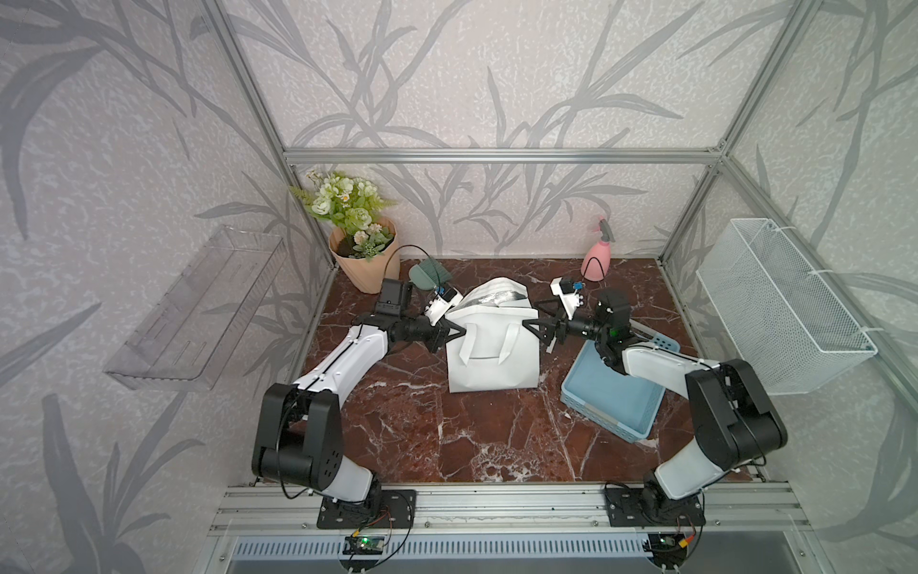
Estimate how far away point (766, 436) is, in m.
0.466
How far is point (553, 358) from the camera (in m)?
0.988
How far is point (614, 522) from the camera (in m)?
0.732
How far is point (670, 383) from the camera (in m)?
0.571
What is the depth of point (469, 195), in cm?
109.1
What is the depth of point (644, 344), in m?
0.675
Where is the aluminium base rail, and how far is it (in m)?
(460, 524), 0.741 m
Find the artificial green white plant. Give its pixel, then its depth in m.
(363, 237), 1.012 m
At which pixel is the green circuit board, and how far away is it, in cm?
(353, 545), 71.4 cm
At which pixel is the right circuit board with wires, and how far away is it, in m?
(672, 547), 0.726 m
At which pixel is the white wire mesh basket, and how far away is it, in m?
(779, 315), 0.649 m
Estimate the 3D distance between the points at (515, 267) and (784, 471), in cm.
85.3
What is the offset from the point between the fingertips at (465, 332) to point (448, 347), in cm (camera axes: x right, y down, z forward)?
-4.2, 3.3, -0.6
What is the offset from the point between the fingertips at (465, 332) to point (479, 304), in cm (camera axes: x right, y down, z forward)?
3.2, -6.7, 0.1
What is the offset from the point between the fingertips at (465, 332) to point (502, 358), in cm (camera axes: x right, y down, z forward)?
8.7, 5.9, -0.8
